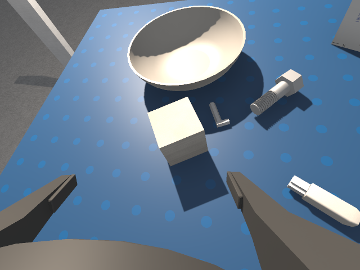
**Question:** What is the direct line distance between the plug @ [325, 202] and the hex key @ [218, 116]?
A. 7.5cm B. 13.3cm
**Answer:** B

**Question:** Depth reading at the block @ [178, 131]?
A. 20.3cm B. 14.0cm
**Answer:** A

**Question:** How far does the bowl @ [186, 48] lie from the point of view of this shot?
A. 61.9cm B. 32.8cm
**Answer:** B

**Question:** How much distance lies between the block @ [178, 131] and the bolt @ [282, 88], point to point?
A. 7.7cm B. 13.3cm
**Answer:** B

**Question:** what depth is the bolt @ [282, 88] at
A. 98.5cm B. 23.7cm C. 200.9cm D. 48.3cm
**Answer:** B

**Question:** How far from the camera would you say the plug @ [325, 202] is?
A. 11.4cm B. 17.7cm
**Answer:** B

**Question:** Camera distance of the hex key @ [218, 116]?
A. 48.2cm B. 25.0cm
**Answer:** B

